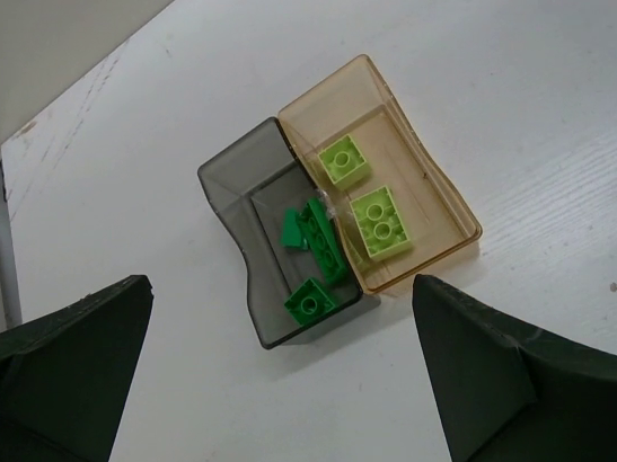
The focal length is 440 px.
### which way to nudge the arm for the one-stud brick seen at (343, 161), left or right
right

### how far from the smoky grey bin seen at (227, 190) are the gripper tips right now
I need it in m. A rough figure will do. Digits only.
0.25

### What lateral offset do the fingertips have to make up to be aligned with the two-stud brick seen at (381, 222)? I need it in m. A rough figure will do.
right by 0.07

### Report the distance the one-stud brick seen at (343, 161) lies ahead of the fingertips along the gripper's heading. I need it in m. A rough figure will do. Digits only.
0.19

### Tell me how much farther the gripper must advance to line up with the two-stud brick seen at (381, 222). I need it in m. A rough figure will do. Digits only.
0.13

